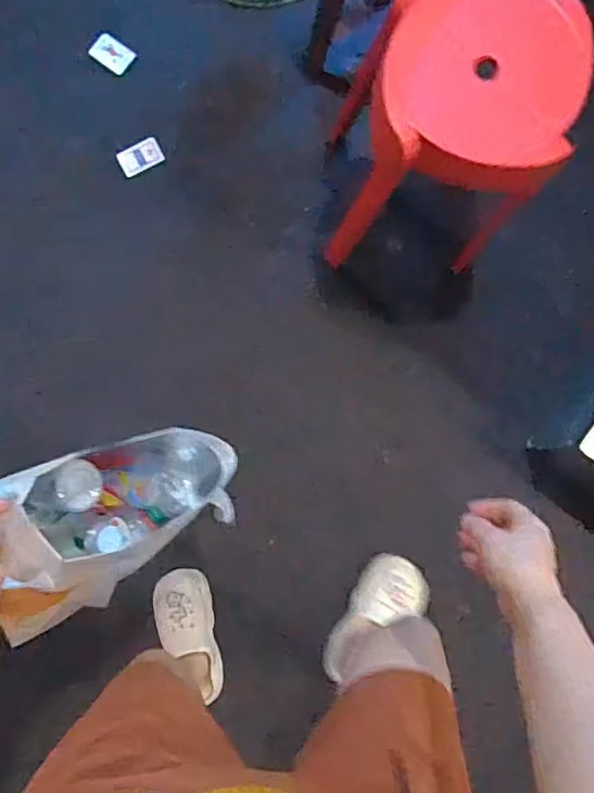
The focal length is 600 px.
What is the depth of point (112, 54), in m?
1.32
